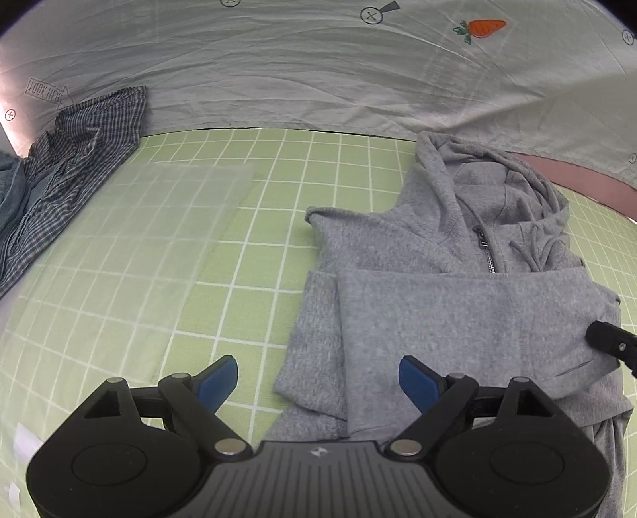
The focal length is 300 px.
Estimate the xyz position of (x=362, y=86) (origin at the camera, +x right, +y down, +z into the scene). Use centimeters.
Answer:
(6.0, -27.9, 33.5)

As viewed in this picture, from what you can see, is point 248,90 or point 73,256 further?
point 248,90

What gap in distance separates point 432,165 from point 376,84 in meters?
0.165

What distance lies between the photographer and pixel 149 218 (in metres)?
0.281

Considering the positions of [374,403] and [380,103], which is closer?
[374,403]

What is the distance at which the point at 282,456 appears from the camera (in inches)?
2.27

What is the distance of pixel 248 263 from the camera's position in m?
0.251

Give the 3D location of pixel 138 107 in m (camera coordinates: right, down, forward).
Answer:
(-0.285, -0.291, 0.341)

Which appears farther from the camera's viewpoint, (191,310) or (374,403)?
(191,310)

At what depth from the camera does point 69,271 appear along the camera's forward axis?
0.242m

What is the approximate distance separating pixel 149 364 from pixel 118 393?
0.139m

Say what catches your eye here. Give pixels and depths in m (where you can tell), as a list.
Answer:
- green grid mat (259, 247): 0.260 m
- translucent sheet (159, 239): 0.264 m
- crumpled plaid shirt (72, 171)
- grey zip hoodie (458, 287): 0.206 m

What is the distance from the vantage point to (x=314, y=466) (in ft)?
0.180

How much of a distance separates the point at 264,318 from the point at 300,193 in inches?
5.85

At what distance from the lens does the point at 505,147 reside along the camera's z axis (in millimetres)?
351

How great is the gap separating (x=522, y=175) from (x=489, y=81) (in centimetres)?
14.0

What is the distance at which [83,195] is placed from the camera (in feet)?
0.978

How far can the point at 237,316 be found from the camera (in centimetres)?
22.3
